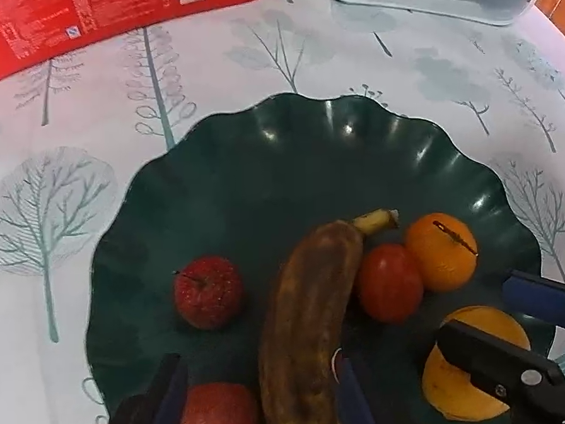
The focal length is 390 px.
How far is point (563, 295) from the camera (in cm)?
12.2
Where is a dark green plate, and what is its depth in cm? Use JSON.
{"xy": [251, 179], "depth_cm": 20.6}
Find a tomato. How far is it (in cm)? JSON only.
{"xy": [391, 287], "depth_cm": 16.6}
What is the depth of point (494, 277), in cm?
18.7
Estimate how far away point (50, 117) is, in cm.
23.4
